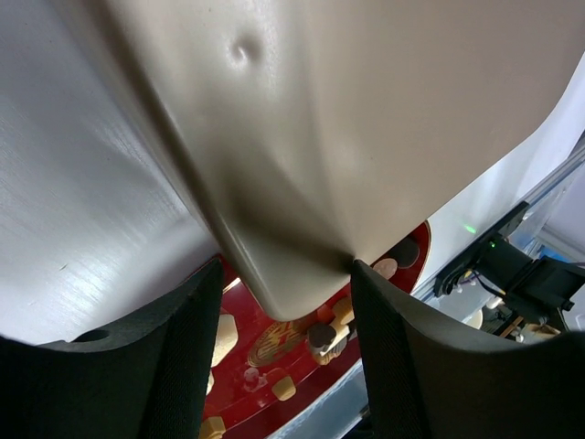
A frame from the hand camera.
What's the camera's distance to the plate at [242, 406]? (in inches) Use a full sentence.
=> From where the picture was taken, the plate at [242, 406] is about 13.7in away.
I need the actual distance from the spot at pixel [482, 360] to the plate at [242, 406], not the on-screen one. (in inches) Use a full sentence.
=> In the real scene, the spot at pixel [482, 360] and the plate at [242, 406] are separated by 13.8in, point to point.
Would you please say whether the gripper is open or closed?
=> The gripper is open, with a gap between its two fingers.
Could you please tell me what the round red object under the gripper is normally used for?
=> It is a plate, normally used for holding or serving food.
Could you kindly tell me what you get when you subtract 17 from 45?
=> 28
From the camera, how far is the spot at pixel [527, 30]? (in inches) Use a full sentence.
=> Along the camera's viewing axis, the spot at pixel [527, 30] is 5.1in out.
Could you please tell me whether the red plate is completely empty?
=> No, it has pieces on it.
